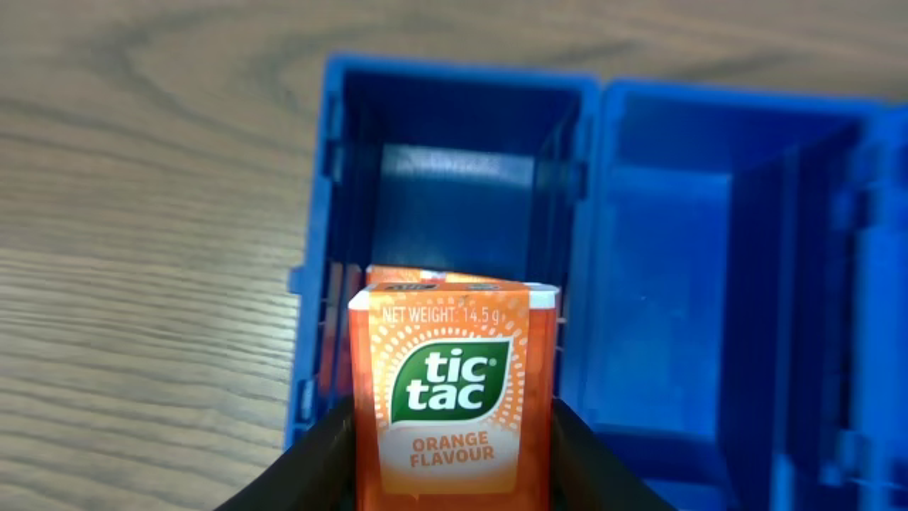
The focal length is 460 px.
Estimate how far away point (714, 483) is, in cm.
20.7
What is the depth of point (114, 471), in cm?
23.5
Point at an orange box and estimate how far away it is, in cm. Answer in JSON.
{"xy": [451, 339], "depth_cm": 8.0}
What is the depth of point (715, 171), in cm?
23.1
